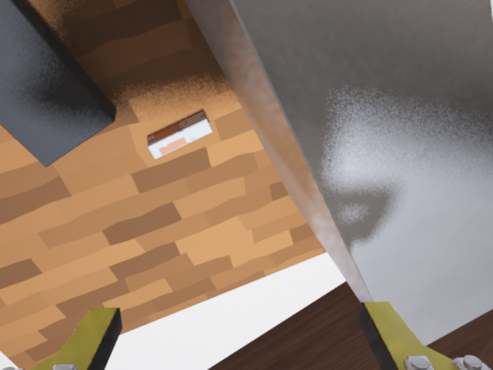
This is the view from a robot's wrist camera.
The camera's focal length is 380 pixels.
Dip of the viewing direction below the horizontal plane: 58°
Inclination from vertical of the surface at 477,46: 90°
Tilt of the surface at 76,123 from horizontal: 0°
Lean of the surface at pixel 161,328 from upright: 90°
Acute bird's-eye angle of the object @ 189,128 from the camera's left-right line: 22°
